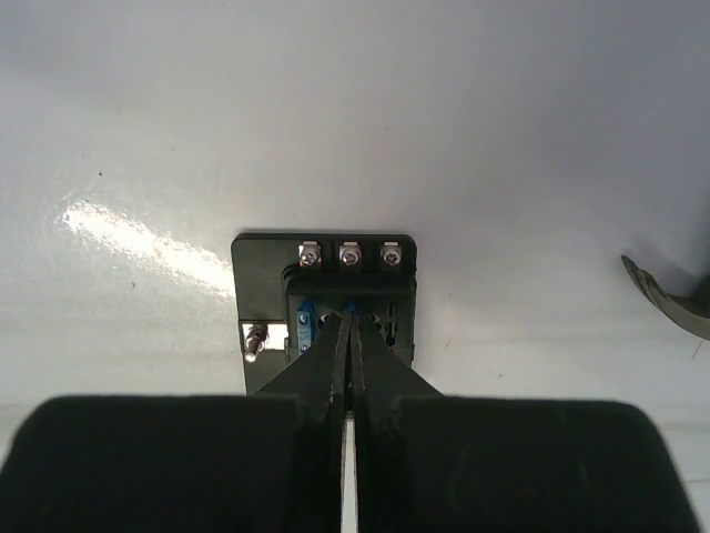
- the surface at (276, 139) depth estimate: 15 centimeters
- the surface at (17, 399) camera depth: 20 centimeters
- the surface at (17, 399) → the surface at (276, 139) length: 17 centimeters
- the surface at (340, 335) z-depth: 12 centimeters
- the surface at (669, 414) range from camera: 20 centimeters
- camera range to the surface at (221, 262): 17 centimeters
